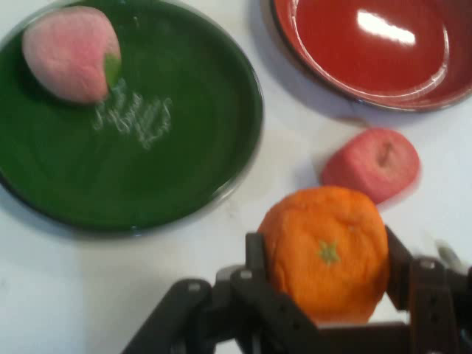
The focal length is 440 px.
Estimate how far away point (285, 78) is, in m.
0.43
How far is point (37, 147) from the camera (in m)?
0.36
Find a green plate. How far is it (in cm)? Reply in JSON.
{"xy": [96, 169], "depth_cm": 36.3}
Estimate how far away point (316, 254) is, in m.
0.15
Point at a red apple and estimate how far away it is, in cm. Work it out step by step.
Pixel: (377, 164)
Endpoints: (349, 141), (393, 194)
Size in pixels = √((393 − 349)² + (194 − 141)²) = 69 px
Actual size ≈ 5.3 cm
Distance from the camera = focal length × actual size ÷ size in pixels = 440 × 5.3 ÷ 69 = 33.8 cm
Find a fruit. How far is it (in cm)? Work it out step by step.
Pixel: (325, 234)
Endpoints: (267, 259), (387, 252)
Size in pixels = √((387 − 267)² + (259 − 252)²) = 120 px
Actual size ≈ 4.1 cm
Distance from the camera = focal length × actual size ÷ size in pixels = 440 × 4.1 ÷ 120 = 15.0 cm
